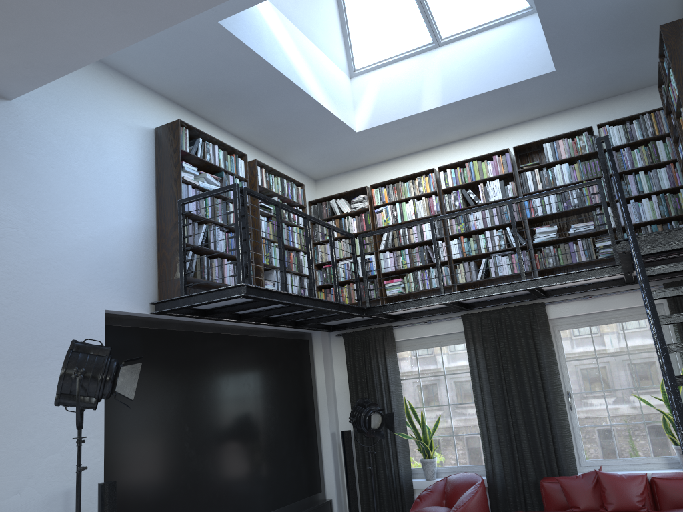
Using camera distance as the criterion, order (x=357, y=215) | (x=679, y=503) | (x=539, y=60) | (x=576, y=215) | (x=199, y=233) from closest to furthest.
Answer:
(x=199, y=233), (x=679, y=503), (x=539, y=60), (x=576, y=215), (x=357, y=215)

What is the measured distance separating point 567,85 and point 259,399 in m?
4.63

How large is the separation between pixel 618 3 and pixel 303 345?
16.0ft

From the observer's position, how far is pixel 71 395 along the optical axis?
3358mm

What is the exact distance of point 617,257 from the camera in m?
5.42

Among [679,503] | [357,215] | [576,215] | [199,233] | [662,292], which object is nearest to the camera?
[662,292]

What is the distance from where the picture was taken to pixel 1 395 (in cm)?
364

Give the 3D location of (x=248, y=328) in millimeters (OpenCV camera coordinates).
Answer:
(-986, 1018, 6264)

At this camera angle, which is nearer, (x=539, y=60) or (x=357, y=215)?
(x=539, y=60)

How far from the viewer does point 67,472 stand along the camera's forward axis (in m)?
3.92

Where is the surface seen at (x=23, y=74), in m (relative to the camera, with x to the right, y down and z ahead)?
(-2.07, -1.03, 3.85)

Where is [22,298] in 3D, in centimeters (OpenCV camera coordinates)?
(-210, 44, 389)

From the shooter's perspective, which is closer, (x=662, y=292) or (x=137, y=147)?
(x=662, y=292)

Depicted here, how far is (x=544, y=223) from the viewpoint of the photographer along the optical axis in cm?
668

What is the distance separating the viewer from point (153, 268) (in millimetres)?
5036

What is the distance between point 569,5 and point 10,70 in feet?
13.9

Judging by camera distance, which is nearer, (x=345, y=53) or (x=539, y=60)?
(x=539, y=60)

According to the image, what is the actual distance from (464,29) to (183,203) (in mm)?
3603

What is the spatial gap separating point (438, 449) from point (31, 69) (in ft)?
18.6

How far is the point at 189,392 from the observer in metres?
5.28

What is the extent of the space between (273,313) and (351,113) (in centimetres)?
254

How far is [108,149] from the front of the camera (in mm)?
4858

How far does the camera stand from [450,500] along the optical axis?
606cm
